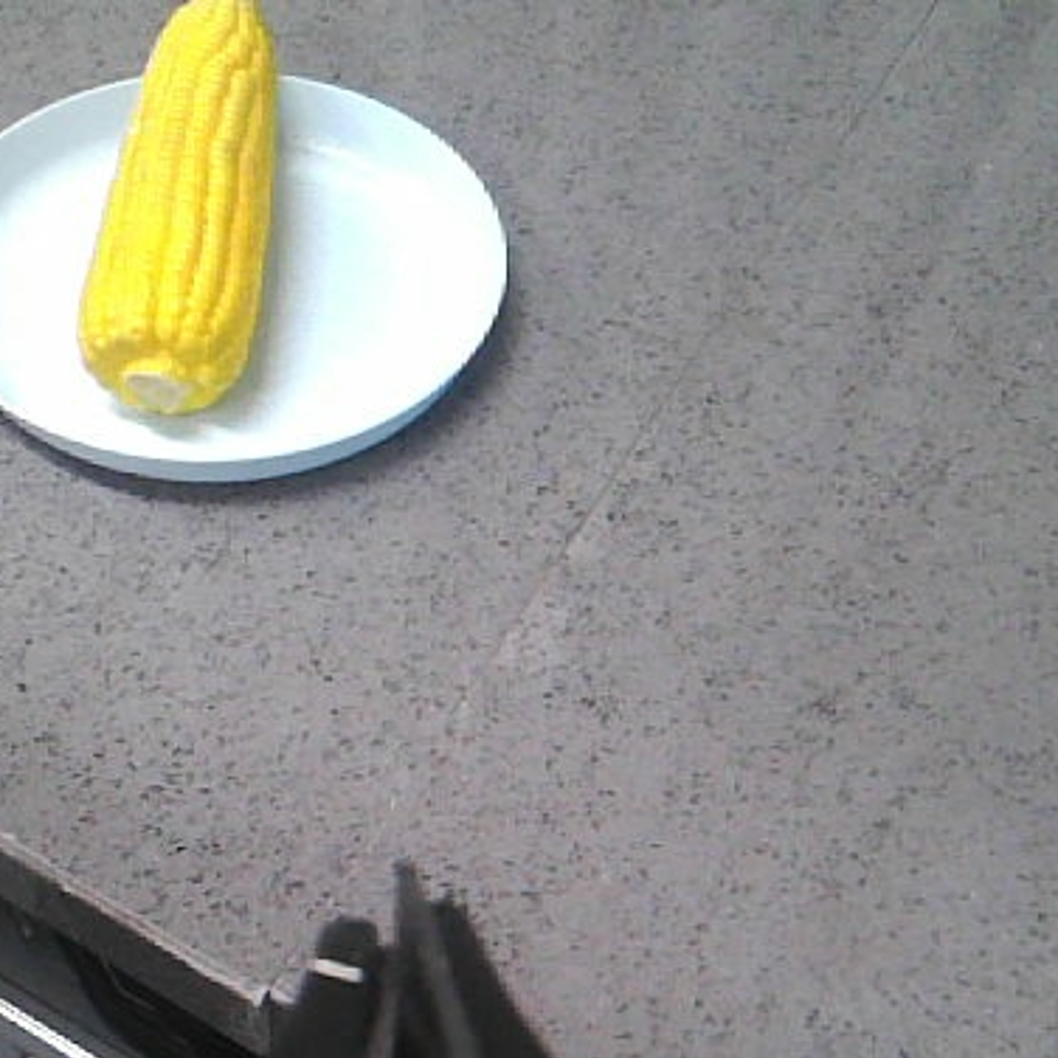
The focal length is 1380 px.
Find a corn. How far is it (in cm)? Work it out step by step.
Position in the image: (170, 308)
Edges: (109, 186), (269, 221)
Apparent size = √((269 − 109)² + (221 − 186)²) = 164 px
Physical size ≈ 4.8 cm
Distance = focal length × physical size / apparent size = 1380 × 4.8 / 164 = 40.4 cm
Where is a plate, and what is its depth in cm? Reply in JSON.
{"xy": [381, 294], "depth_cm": 45.5}
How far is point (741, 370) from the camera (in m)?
0.446
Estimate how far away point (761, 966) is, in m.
0.331
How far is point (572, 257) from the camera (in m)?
0.474
